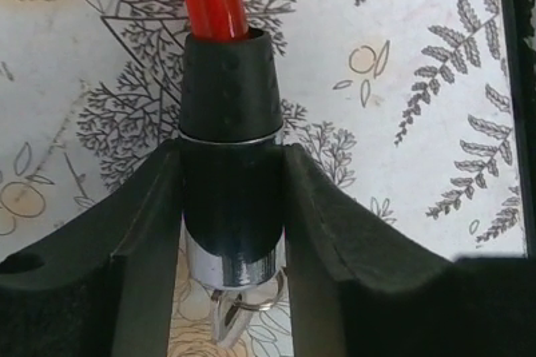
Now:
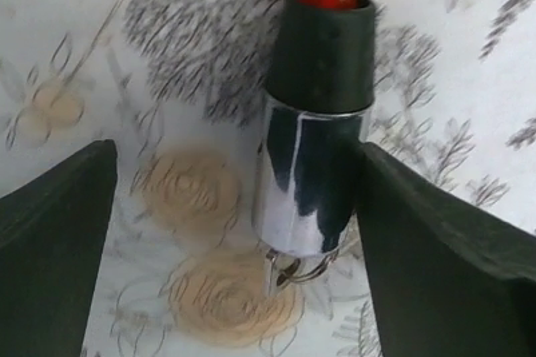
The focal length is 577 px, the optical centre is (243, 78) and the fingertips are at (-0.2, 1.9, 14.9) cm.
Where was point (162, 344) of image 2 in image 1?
out of view
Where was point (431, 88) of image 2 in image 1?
[351, 173]
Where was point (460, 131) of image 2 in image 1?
[382, 208]
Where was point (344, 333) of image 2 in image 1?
out of view
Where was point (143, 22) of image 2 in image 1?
[94, 127]
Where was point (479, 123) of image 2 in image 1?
[398, 200]
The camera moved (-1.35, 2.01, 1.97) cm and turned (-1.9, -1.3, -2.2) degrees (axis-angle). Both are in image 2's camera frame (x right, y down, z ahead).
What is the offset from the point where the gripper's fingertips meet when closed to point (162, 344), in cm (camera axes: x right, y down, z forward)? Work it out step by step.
In image 1: out of view, so can't triangulate
Depth ≈ 18.1 cm
Right of the camera = (x - centre x) · depth / focal length = (162 - 243) · 18.1 / 577 = -2.5 cm
Down from the camera = (y - centre y) · depth / focal length = (344 - 78) · 18.1 / 577 = 8.3 cm
From the fingertips = (right, down, depth) - fingertips = (-2.5, 8.3, 18.1) - (-0.2, 1.9, 14.9) = (-2.3, 6.4, 3.2) cm
Would the fingertips close on that exact spot? no
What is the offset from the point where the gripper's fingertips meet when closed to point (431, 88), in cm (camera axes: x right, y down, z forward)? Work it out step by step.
In image 1: (351, 173)
Lens distortion: small
Without the rotation = (351, 173) rotated by (1.9, 1.3, 2.2) degrees = (361, 158)
Shift in x = 361 - 431 = -70 px
Pixels from centre = 361 - 243 = 118 px
Depth = (focal length · move right - pixels from centre · move ahead) / shift = (577 · (-1.35) - 118 · 1.97) / (-70) = (-778.95 - 232.46) / (-70) = -1011.41 / (-70) = 14.4 cm
Right of the camera = (x - centre x) · depth / focal length = (431 - 243) · 14.4 / 577 = 4.7 cm
Down from the camera = (y - centre y) · depth / focal length = (88 - 78) · 14.4 / 577 = 0.2 cm
From the fingertips = (right, down, depth) - fingertips = (4.7, 0.2, 14.4) - (-0.2, 1.9, 14.9) = (4.9, -1.7, -0.5) cm
Would the fingertips close on that exact spot? maybe
